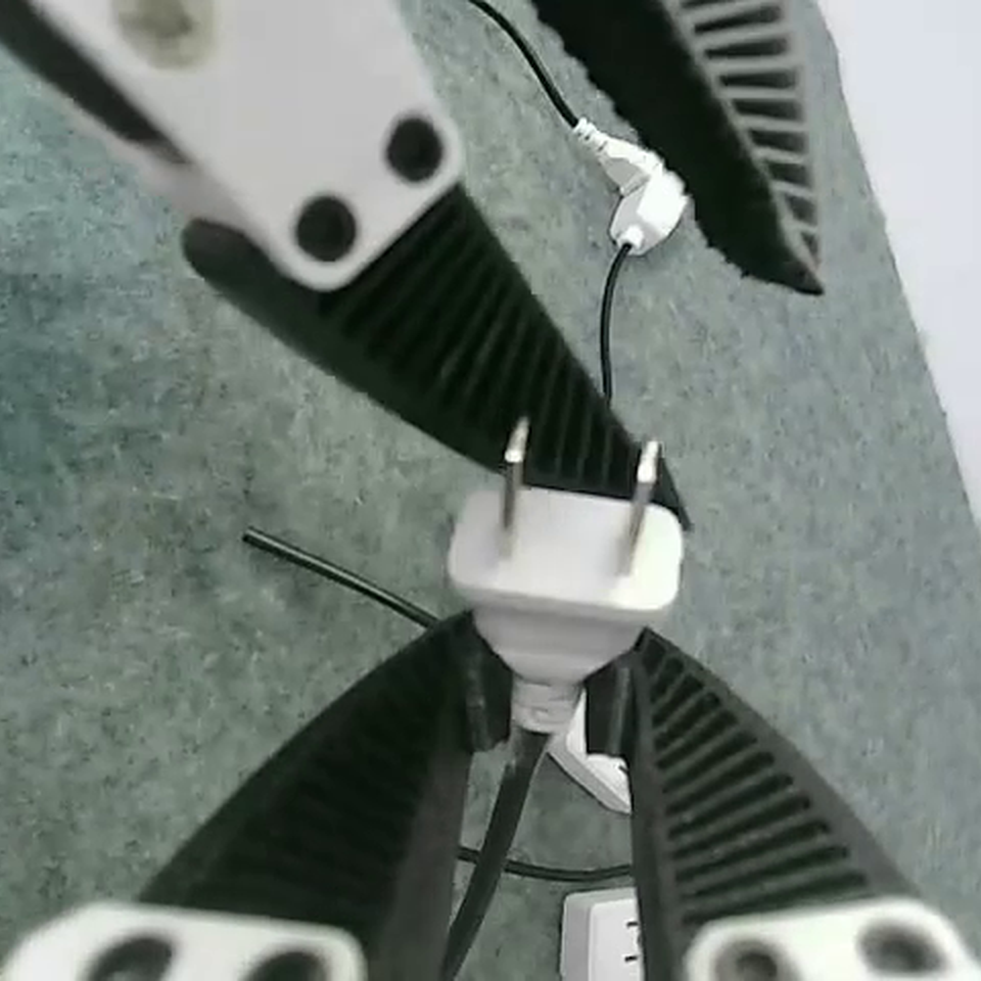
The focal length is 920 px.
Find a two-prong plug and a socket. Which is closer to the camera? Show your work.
Two-prong plug: at (563, 573), depth ≈ 9.8 cm
Socket: at (599, 924), depth ≈ 33.8 cm
Comparison: 9.8 < 33.8
Closer: two-prong plug
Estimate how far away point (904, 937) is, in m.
0.074
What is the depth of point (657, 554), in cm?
10.0
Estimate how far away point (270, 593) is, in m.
0.311
